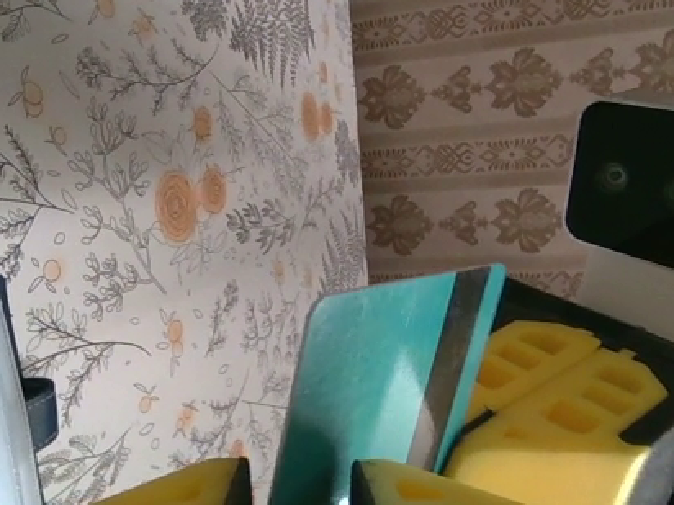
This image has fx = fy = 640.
Is the surface at (175,169) more than 20 in from where the picture was taken? True or false?
False

Can you tell if the surface at (557,22) is more than 10 in away from the camera? True or false?
True

Camera distance of the surface at (121,25)?
Close to 11.5 in.

What's the distance between the surface at (517,102) and the surface at (175,169)?
Close to 17.2 in.

So which is further, the surface at (403,90) or the surface at (202,36)?
The surface at (403,90) is the farther one.

